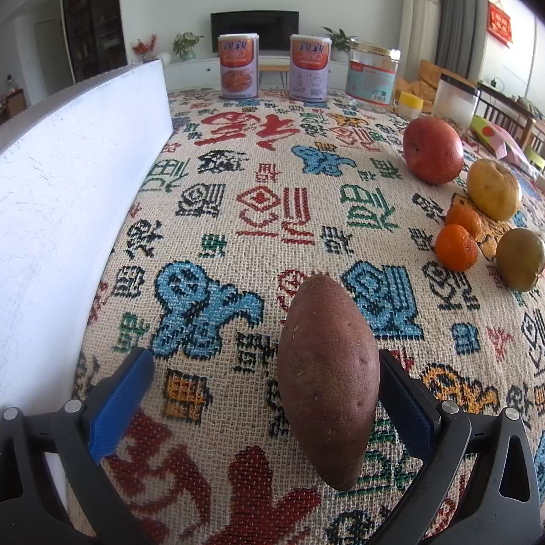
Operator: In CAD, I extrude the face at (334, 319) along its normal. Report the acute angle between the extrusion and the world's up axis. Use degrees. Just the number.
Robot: 13
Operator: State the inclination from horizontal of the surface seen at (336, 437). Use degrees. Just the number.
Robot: 31
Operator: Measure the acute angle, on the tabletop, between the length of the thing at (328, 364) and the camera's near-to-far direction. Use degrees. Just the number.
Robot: 3
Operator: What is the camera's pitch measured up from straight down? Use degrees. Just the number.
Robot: 37
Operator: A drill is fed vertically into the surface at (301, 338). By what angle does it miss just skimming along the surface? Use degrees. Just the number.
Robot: 51
